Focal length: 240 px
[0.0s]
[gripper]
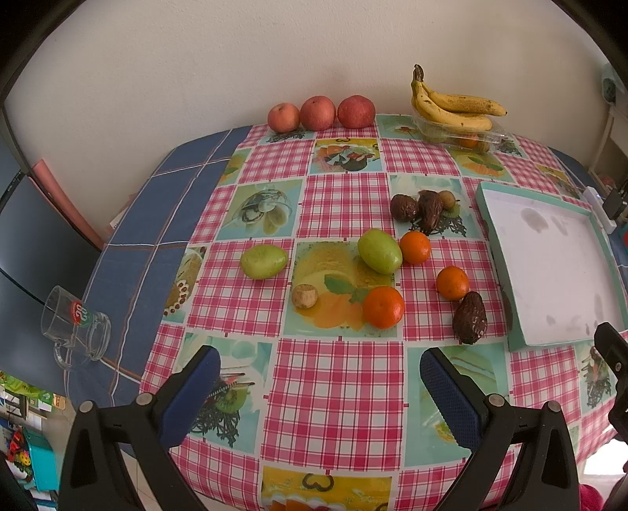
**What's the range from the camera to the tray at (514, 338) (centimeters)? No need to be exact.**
Roughly 18cm.

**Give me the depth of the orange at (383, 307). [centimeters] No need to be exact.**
Looks like 21cm.

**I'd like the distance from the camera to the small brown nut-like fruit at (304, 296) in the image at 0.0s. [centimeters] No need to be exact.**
It's roughly 24cm from the lens.

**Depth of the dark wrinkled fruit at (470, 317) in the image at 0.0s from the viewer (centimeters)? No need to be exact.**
About 19cm from the camera.

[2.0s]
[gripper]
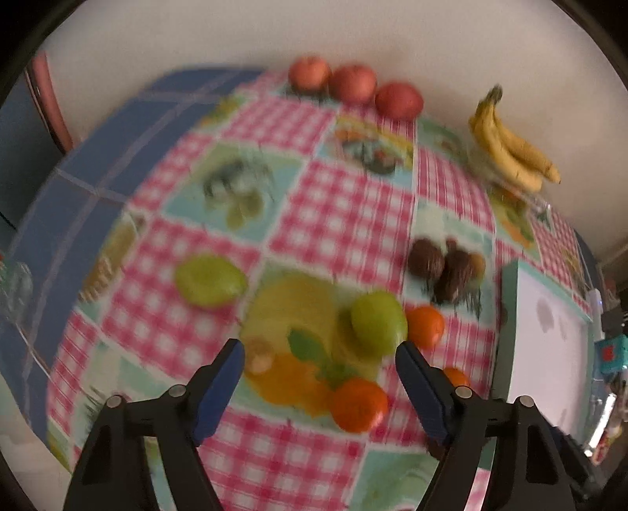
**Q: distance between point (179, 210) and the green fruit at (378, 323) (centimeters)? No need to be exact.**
Close to 21cm.

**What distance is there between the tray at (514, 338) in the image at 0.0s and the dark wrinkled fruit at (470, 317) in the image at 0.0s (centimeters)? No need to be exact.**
~6cm

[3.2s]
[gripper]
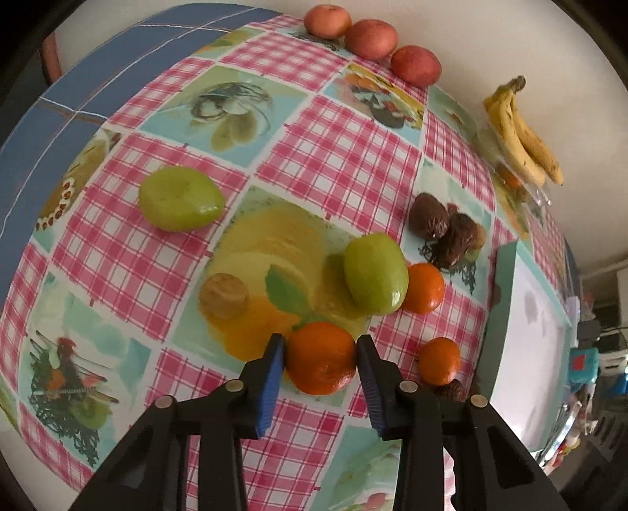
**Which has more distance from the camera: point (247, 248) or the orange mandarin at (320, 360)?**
That's point (247, 248).

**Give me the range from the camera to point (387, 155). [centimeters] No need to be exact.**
It's about 20cm away.

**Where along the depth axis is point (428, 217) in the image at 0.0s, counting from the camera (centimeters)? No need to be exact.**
About 26cm.

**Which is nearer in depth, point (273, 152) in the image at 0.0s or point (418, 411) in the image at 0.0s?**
Closer: point (418, 411) in the image at 0.0s

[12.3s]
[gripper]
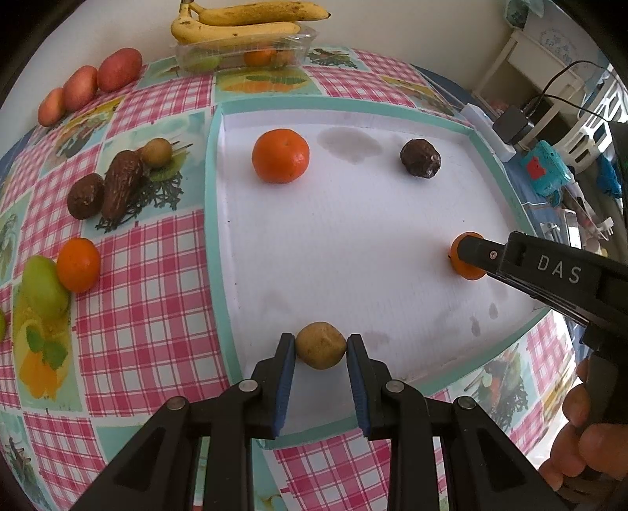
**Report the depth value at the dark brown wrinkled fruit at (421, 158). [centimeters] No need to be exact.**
Roughly 17cm.

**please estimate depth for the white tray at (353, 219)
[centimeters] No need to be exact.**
It's about 16cm away.

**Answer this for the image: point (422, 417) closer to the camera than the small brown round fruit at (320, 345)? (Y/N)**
Y.

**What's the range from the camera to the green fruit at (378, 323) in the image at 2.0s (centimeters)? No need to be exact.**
That's 16cm.

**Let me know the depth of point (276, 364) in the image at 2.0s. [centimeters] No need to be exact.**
Point (276, 364) in the image at 2.0s sits about 17cm away.

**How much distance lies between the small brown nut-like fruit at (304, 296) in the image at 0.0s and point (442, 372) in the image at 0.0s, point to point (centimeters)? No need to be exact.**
Looks like 17cm.

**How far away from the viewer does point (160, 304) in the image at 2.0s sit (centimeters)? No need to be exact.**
Somewhere near 17cm.

